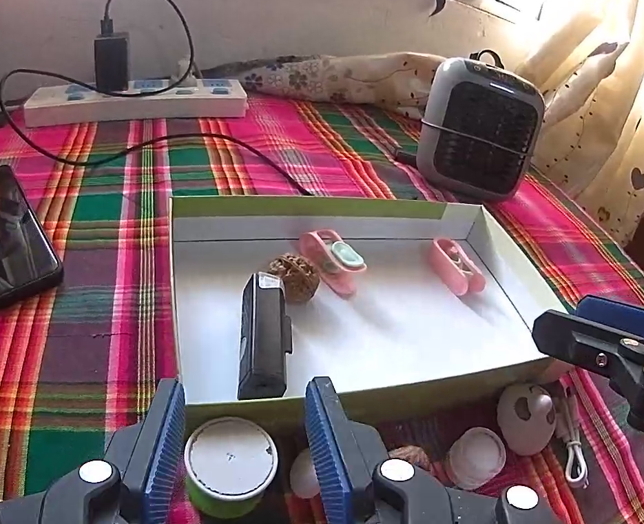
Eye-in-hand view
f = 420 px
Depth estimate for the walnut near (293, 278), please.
~9 inches

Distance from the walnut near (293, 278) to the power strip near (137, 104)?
~12 inches

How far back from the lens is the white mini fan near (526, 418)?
~8 inches

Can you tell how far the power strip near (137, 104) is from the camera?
~16 inches

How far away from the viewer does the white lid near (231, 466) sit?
~5 inches

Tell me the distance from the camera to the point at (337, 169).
~16 inches

